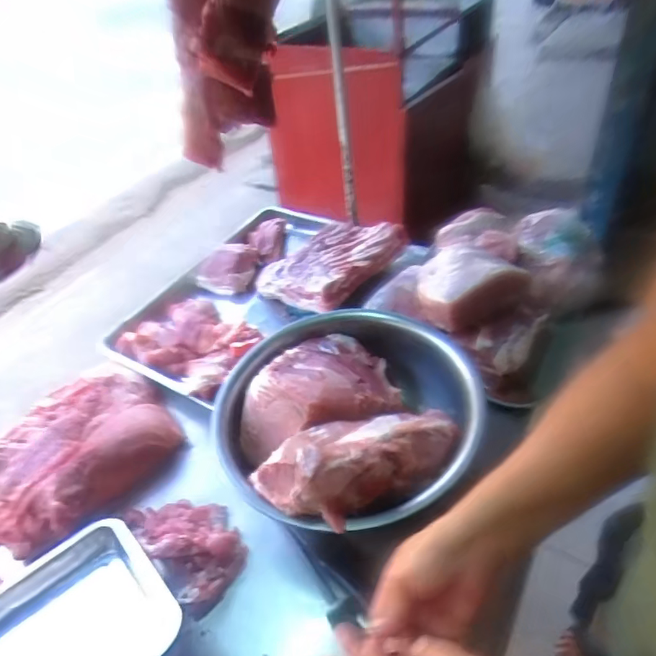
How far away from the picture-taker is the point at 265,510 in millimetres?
588

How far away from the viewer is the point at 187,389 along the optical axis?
2.762 ft

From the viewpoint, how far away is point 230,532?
0.678 m

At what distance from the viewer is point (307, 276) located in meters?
0.998

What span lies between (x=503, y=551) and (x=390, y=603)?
3.97 inches

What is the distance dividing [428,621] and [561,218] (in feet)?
2.732

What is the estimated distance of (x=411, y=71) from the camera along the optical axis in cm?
168.9

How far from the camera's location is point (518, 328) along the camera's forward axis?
2.650ft

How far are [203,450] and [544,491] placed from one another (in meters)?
0.587

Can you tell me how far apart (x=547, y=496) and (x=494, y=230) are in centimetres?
69.5

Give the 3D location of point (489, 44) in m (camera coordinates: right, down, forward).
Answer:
(0.733, -1.288, 2.213)

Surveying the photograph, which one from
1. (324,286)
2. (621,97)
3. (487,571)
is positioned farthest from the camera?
(621,97)

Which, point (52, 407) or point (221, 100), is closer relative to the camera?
point (221, 100)

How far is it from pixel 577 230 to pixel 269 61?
66.9 centimetres

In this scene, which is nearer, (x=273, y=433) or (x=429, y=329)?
(x=273, y=433)

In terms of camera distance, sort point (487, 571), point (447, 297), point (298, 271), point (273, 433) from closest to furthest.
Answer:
point (487, 571), point (273, 433), point (447, 297), point (298, 271)

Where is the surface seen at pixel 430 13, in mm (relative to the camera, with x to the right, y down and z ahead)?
(360, -1103, 1707)

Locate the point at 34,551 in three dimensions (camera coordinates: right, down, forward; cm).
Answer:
(-40.9, 31.2, 67.9)

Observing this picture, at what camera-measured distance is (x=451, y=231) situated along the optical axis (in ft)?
3.292

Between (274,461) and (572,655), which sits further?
(572,655)

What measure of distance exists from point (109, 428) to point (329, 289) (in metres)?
0.452

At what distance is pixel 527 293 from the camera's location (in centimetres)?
84.3

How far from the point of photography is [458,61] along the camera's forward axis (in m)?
1.988
